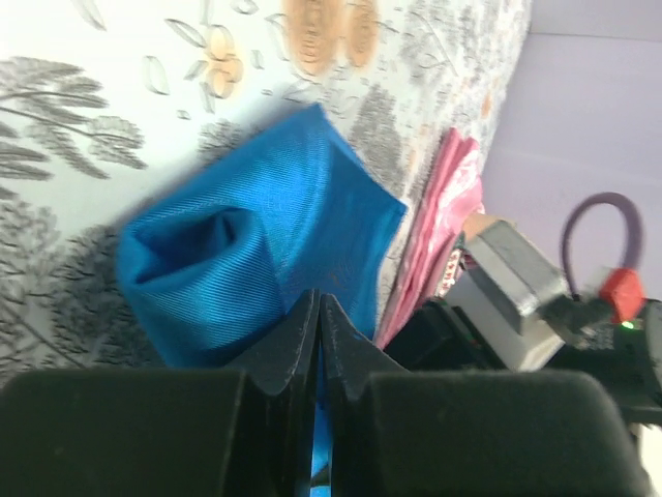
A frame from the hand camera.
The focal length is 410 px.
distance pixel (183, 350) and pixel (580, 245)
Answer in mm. ~848 millimeters
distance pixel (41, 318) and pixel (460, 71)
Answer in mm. ~381 millimeters
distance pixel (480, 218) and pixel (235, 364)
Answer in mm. ~693 millimeters
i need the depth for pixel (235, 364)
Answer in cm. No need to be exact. ~8 centimeters
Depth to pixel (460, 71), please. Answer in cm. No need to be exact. ~37 centimeters
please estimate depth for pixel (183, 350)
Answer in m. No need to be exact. ~0.10 meters
